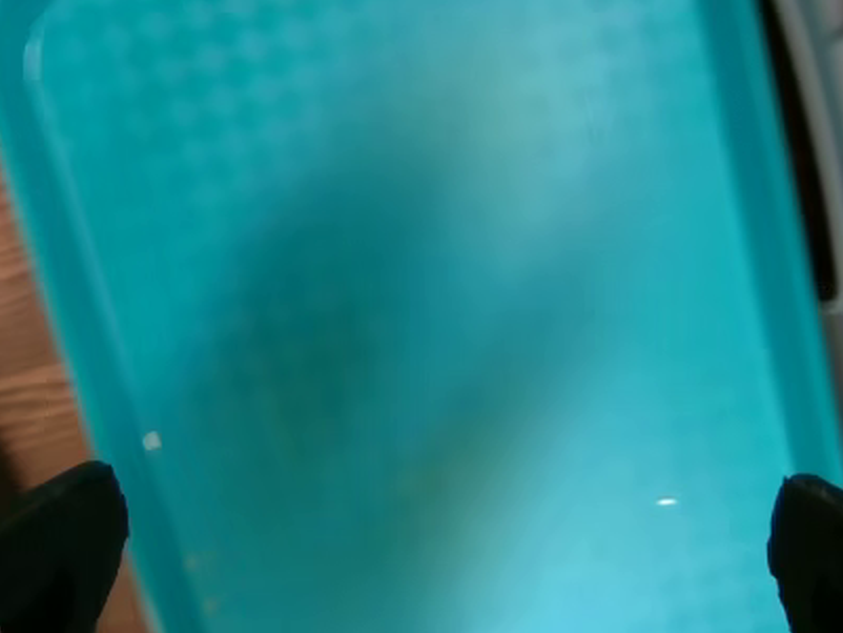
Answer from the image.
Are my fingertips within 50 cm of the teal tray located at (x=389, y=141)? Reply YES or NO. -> YES
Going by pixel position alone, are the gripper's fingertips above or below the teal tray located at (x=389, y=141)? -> below
